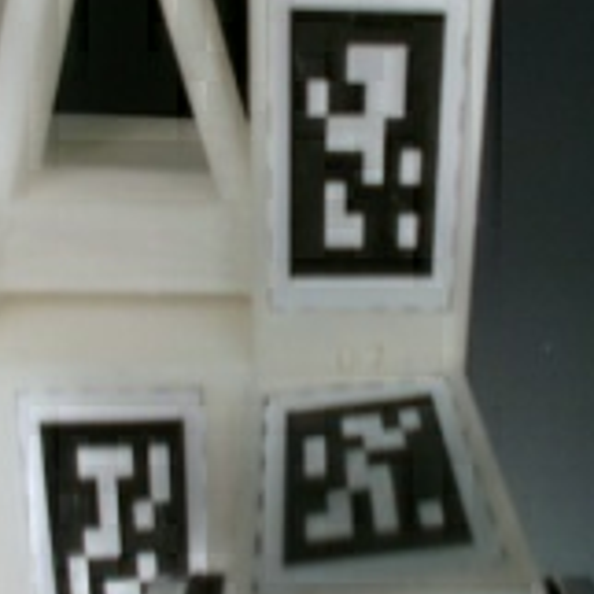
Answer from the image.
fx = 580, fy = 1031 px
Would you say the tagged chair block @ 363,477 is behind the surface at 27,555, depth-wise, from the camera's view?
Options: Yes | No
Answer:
No
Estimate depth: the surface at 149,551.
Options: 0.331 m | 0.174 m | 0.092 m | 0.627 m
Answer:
0.092 m
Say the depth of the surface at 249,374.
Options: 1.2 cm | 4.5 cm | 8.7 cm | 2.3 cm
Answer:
8.7 cm
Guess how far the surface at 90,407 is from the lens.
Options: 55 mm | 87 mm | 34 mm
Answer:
87 mm
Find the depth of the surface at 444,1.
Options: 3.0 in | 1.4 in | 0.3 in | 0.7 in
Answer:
3.0 in
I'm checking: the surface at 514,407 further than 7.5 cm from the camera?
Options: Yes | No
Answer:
Yes
